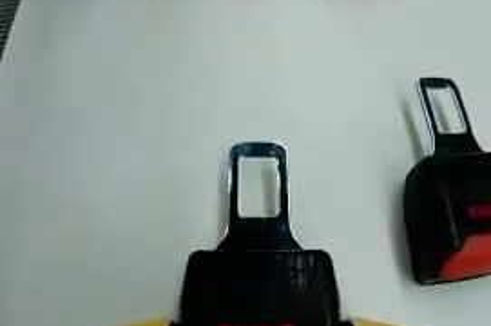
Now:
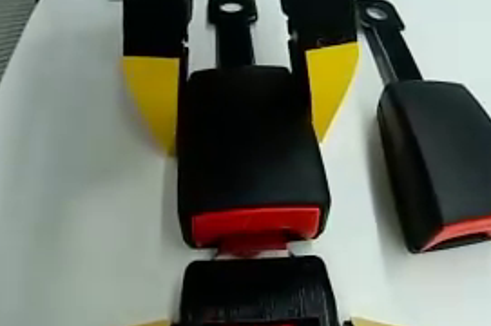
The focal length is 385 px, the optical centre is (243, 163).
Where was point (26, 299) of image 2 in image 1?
[80, 28]
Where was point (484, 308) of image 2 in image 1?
[388, 12]
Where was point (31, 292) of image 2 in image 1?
[84, 24]
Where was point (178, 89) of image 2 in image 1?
out of view
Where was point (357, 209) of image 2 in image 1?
out of view
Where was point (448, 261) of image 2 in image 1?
out of view
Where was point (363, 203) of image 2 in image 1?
out of view
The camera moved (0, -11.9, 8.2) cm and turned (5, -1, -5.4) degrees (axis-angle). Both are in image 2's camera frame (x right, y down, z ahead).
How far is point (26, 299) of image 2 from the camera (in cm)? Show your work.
Same point in image 1: (80, 28)
Lens distortion: too large to triangulate
Estimated depth ≈ 12.2 cm
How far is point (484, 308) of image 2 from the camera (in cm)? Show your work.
Same point in image 1: (388, 12)
Lens distortion: too large to triangulate
Estimated depth ≈ 12.3 cm
